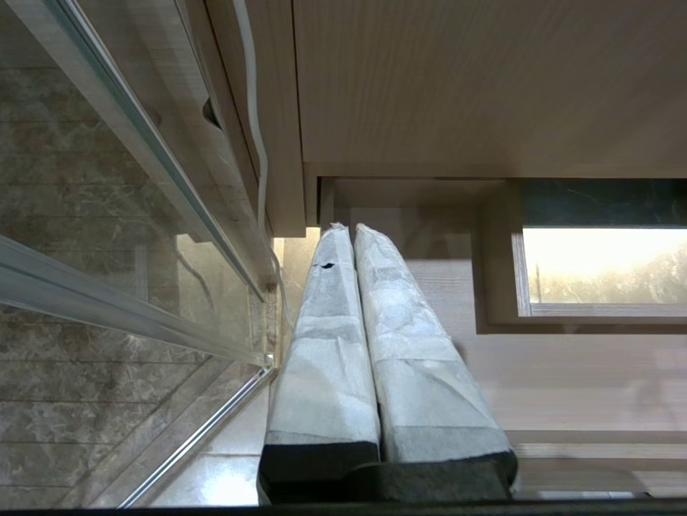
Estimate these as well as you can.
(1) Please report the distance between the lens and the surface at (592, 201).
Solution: Maybe 81.0 centimeters.
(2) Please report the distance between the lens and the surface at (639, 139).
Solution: Maybe 49.7 centimeters.
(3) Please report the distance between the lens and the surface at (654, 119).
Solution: Maybe 45.7 centimeters.
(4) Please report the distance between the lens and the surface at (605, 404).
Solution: Maybe 73.5 centimeters.
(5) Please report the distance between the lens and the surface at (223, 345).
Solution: Maybe 50.9 centimeters.
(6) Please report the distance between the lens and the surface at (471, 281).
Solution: Maybe 74.2 centimeters.
